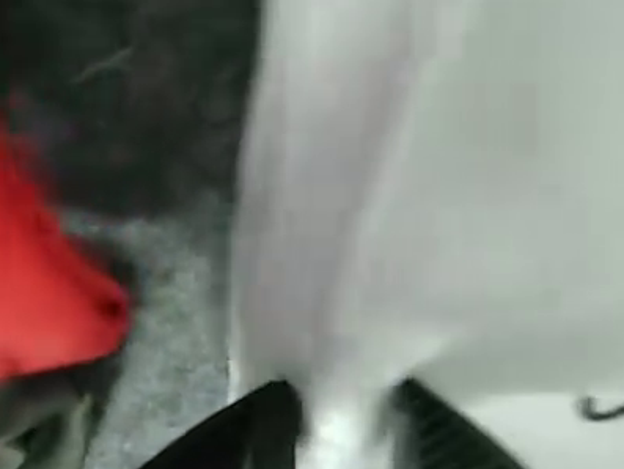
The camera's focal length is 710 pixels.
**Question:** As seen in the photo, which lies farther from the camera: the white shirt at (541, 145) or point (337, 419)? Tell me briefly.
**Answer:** For the white shirt at (541, 145) versus point (337, 419), the deeper object is point (337, 419).

